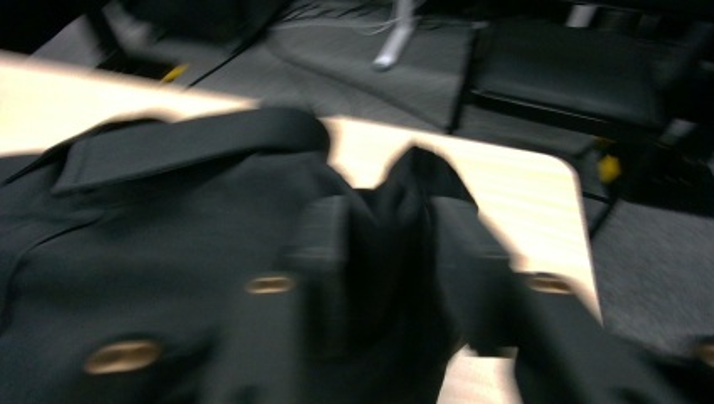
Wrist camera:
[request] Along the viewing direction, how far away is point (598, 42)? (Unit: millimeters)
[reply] 939
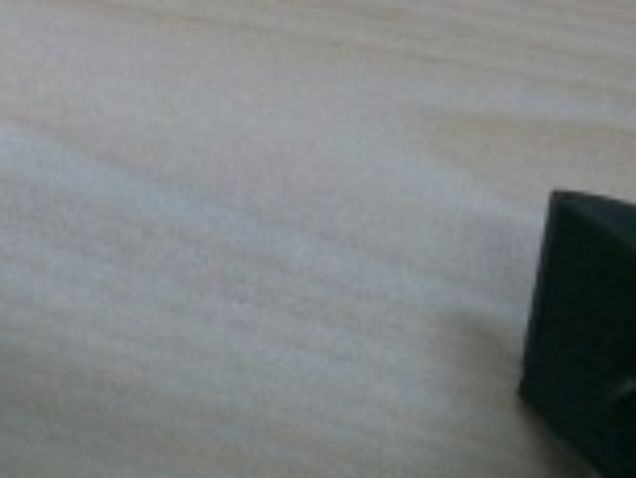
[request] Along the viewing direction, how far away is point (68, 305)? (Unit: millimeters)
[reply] 106
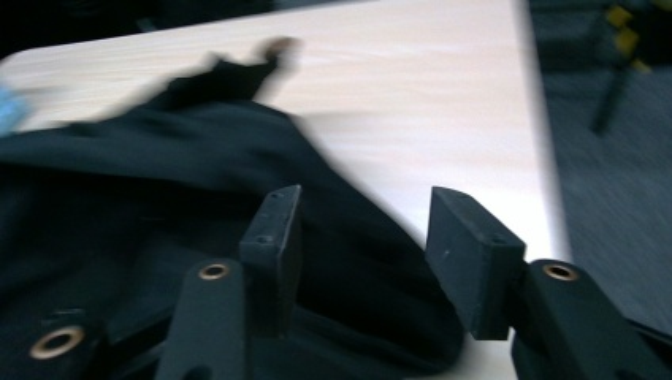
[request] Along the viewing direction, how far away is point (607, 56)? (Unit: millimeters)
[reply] 1171
